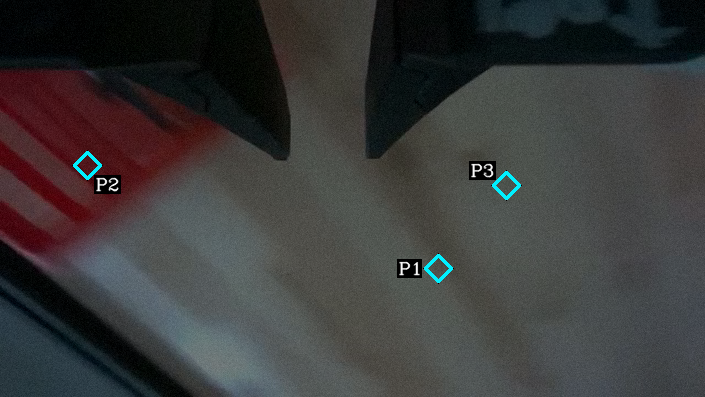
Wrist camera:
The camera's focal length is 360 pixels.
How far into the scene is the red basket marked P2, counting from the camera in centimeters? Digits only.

20.2

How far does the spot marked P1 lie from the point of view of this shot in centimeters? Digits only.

25.0

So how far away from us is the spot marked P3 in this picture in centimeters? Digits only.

22.7

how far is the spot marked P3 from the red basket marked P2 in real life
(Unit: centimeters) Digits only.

24.9

